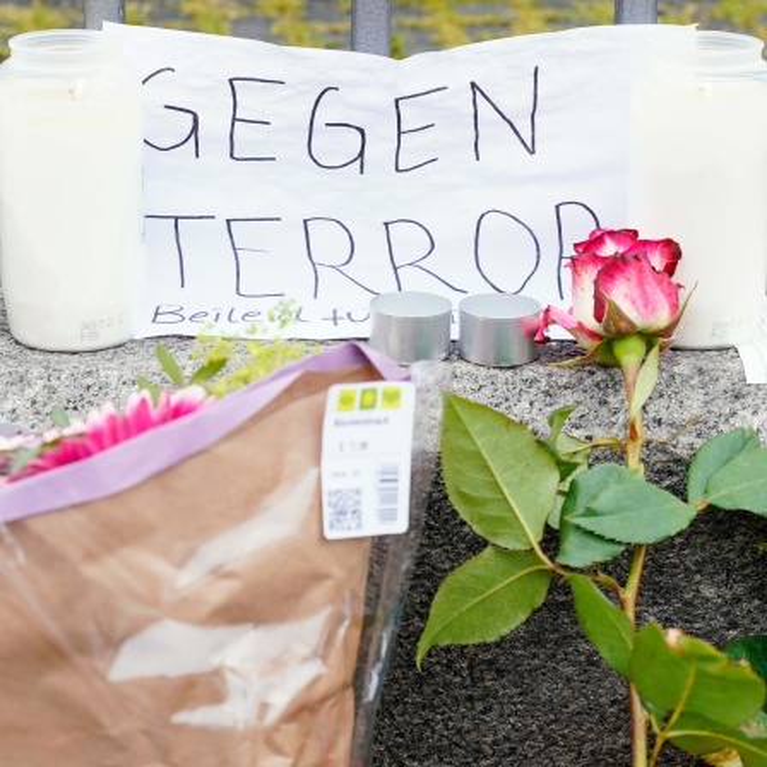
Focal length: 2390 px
| depth gap the pink rose at x=620, y=290 vs the small card at x=367, y=459 | 5.5 inches. |
| lens-to-green leaf at x=497, y=473 distance | 39.1 inches. |
| viewer distance to the point at x=430, y=336 | 43.9 inches. |
| the pink flower at x=112, y=428 z distance from camera | 35.1 inches. |
| viewer distance to the paper note on ground at x=374, y=173 | 48.2 inches. |
